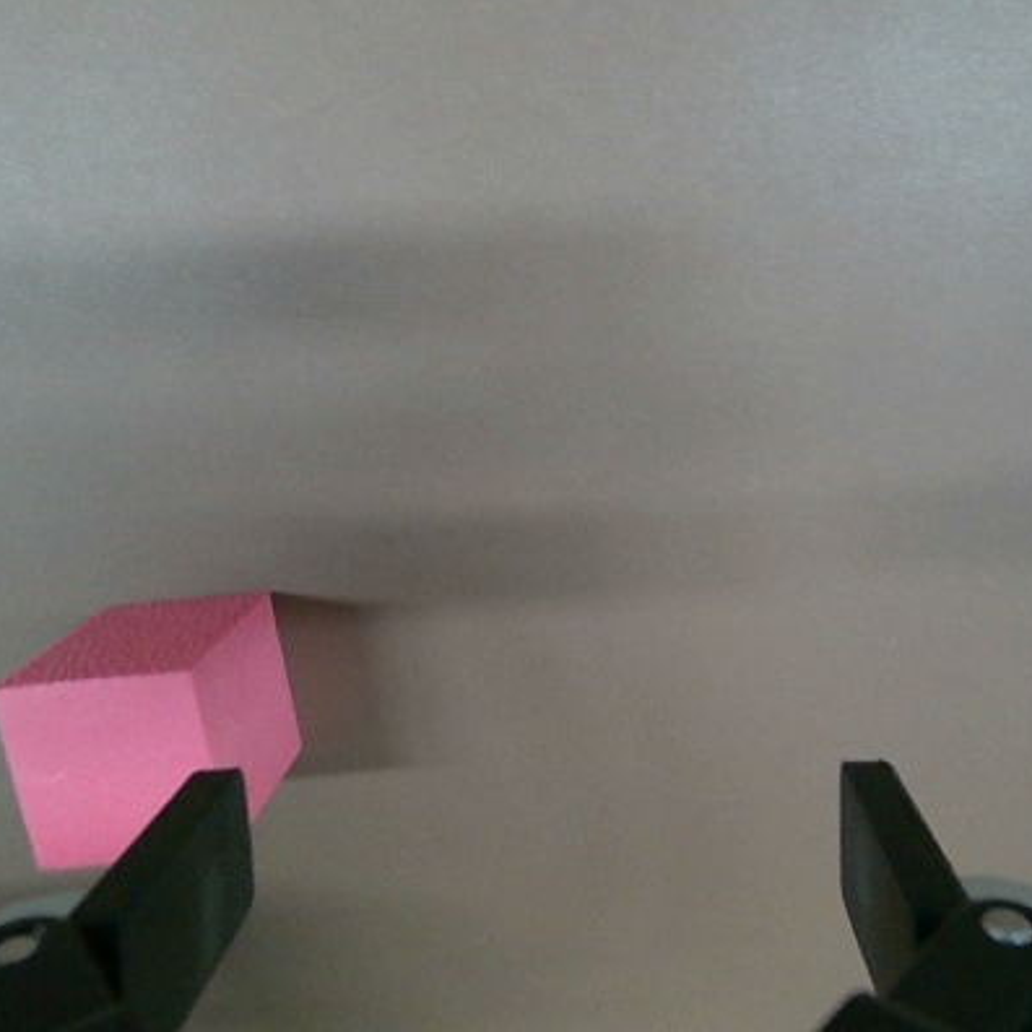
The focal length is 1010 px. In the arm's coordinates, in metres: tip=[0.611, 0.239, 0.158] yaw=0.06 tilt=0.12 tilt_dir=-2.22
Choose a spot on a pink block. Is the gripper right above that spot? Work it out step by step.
Pink block: at (149, 695)
Where the gripper would land: (615, 494)
Offset right in the image: about -0.128 m
Offset up in the image: about -0.043 m
Image right, in the arm's axes = (cos(yaw), sin(yaw)) = (cos(0.06), sin(0.06)) = (0.998, 0.060)
Image up, in the arm's axes = (-sin(yaw), cos(yaw)) = (-0.060, 0.998)
Move = offset right * image right + offset up * image up = -0.128 * (0.998, 0.060) + (-0.043) * (-0.060, 0.998) = (-0.125, -0.051) m
Goal = tip + move = (0.611, 0.239) + (-0.125, -0.051) = (0.486, 0.188) m
Length of the move = sqrt((-0.125)^2 + (-0.051)^2) = 0.135 m
Lined up (within 0.02 m)? 0.135 >= 0.02, so no
